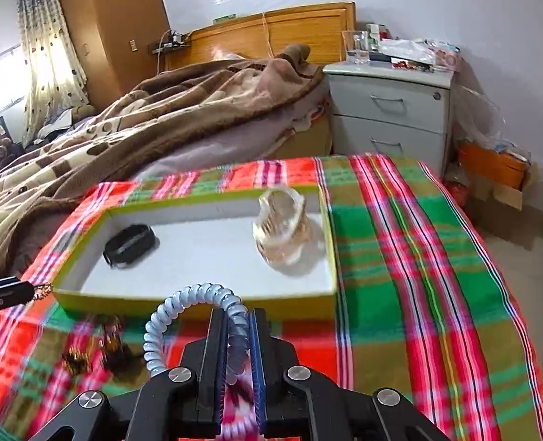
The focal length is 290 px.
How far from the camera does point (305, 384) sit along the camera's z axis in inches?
2.74

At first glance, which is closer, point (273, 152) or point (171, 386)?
point (171, 386)

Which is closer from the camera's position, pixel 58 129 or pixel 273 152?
pixel 273 152

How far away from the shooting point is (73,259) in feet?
0.894

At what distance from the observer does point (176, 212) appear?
33.7cm

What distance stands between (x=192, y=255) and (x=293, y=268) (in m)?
0.105

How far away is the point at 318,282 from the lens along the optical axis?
0.790ft

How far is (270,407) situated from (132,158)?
637 millimetres

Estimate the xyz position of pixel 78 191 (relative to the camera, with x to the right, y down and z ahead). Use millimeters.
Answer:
(-411, -72, 525)

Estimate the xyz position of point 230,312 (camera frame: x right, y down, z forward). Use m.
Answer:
(-0.017, 0.039, 0.118)

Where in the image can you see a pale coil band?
(188,300)

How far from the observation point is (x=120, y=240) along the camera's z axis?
1.027 feet

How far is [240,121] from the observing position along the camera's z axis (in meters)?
0.686

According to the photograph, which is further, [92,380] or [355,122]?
[355,122]

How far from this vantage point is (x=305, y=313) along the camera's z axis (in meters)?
0.205

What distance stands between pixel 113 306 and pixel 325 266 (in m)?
0.193

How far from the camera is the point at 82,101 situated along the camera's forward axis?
201.5 cm

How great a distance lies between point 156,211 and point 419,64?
888 millimetres
